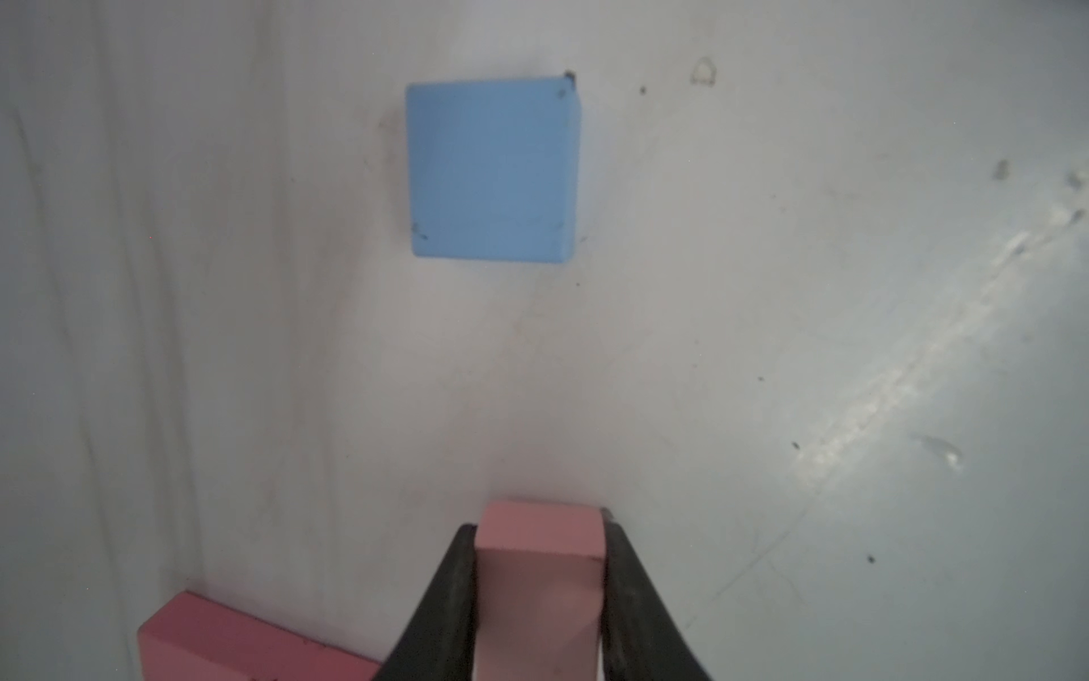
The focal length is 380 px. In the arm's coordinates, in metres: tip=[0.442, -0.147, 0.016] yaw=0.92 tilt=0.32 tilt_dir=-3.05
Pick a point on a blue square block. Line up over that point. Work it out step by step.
Blue square block: at (493, 171)
Where the gripper would land: (540, 548)
Gap right in the image ≈ -0.007 m
Gap up in the image ≈ 0.082 m
Image right, in the arm's axes = (cos(yaw), sin(yaw)) = (cos(0.92), sin(0.92)) = (0.606, 0.796)
Image up, in the arm's axes = (-sin(yaw), cos(yaw)) = (-0.796, 0.606)
Move = gap right * image right + gap up * image up = -0.007 * (0.606, 0.796) + 0.082 * (-0.796, 0.606) = (-0.070, 0.044) m
Goal = tip + move = (0.442, -0.147) + (-0.070, 0.044) = (0.372, -0.103) m
Length of the move = sqrt((-0.070)^2 + 0.044^2) = 0.083 m
Lined up before moving (within 0.02 m)? 0.083 >= 0.02, so no
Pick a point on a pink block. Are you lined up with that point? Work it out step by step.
Pink block: at (536, 557)
Where the gripper would land: (540, 548)
Gap right in the image ≈ 0.002 m
Gap up in the image ≈ 0.009 m (measured in the arm's xy plane; from this camera angle, the point appears below the landing spot)
Image right, in the arm's axes = (cos(yaw), sin(yaw)) = (cos(0.92), sin(0.92)) = (0.606, 0.796)
Image up, in the arm's axes = (-sin(yaw), cos(yaw)) = (-0.796, 0.606)
Move = gap right * image right + gap up * image up = 0.002 * (0.606, 0.796) + 0.009 * (-0.796, 0.606) = (-0.006, 0.007) m
Goal = tip + move = (0.442, -0.147) + (-0.006, 0.007) = (0.436, -0.140) m
Length of the move = sqrt((-0.006)^2 + 0.007^2) = 0.009 m
Lined up (within 0.02 m)? 0.009 < 0.02, so yes
